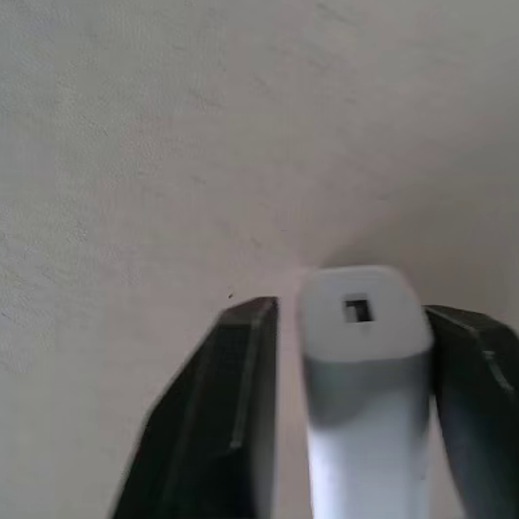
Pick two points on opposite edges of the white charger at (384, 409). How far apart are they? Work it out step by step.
True size ≈ 2.1 cm
Endpoints: (308, 415), (429, 407)
Apparent size = √((429 − 308)² + (415 − 407)²) = 121 px
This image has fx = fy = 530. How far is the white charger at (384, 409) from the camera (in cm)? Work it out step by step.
Distance = focal length × true size ÷ apparent size = 530 × 2.1 ÷ 121 = 9.2 cm
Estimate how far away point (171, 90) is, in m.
0.10
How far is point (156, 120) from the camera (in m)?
0.10
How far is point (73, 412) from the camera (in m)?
0.13
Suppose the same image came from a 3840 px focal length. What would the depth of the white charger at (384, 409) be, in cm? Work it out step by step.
Distance = focal length × true size ÷ apparent size = 3840 × 2.1 ÷ 121 = 66.6 cm
